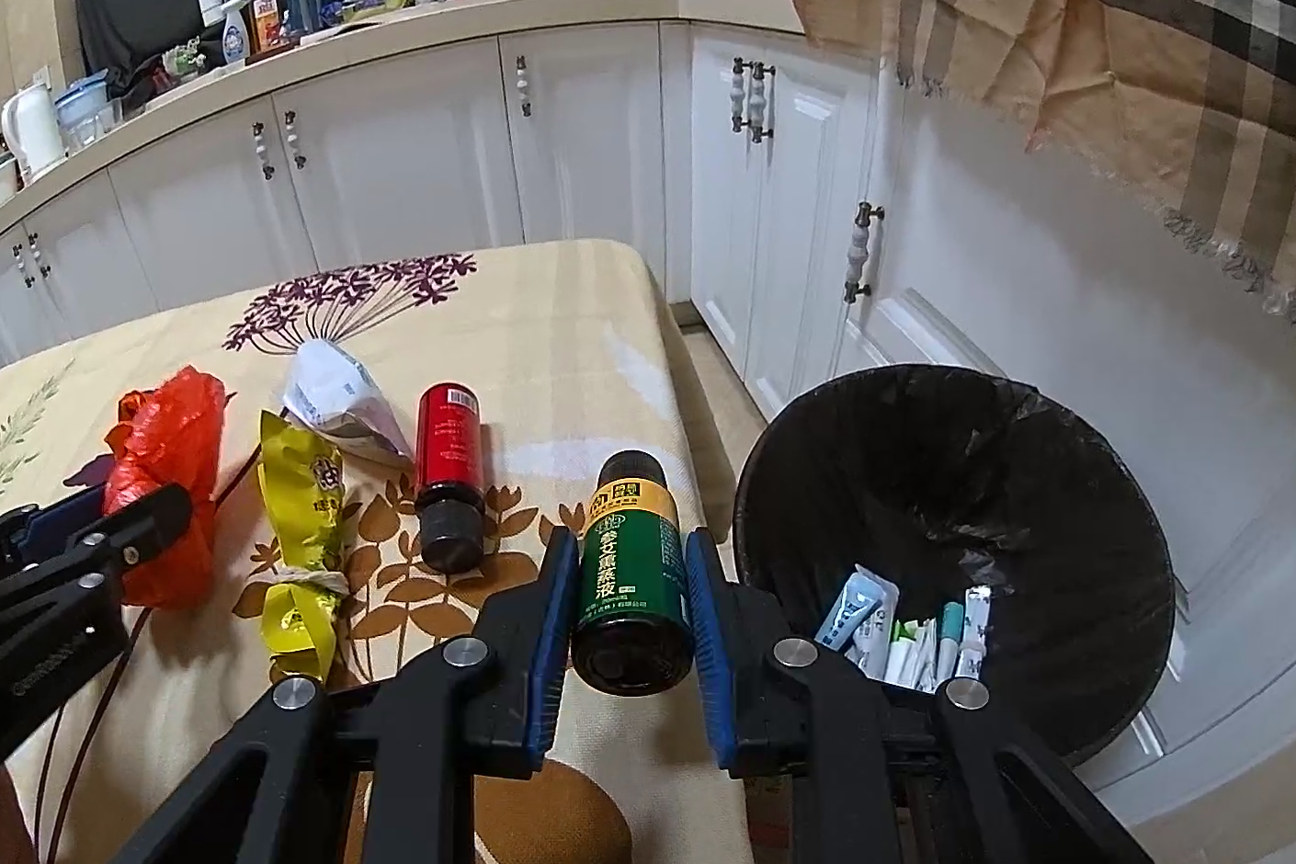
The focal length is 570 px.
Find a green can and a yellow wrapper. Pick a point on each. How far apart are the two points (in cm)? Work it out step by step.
Green can: pixel (633, 636), depth ≈ 9.5 cm
Yellow wrapper: pixel (297, 461), depth ≈ 16.6 cm
Difference in the image plane ≈ 11.5 cm
Depth difference = 16.6 − 9.5 = 7.1 cm
Straight-line distance = √(difference in the image plane² + depth difference²) = √(11.5² + 7.1²) = 13.5 cm
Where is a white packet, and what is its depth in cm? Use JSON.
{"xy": [333, 395], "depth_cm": 19.0}
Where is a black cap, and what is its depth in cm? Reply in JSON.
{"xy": [449, 524], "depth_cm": 16.0}
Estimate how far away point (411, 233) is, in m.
1.035
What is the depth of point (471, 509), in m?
0.167
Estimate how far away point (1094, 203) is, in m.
0.271
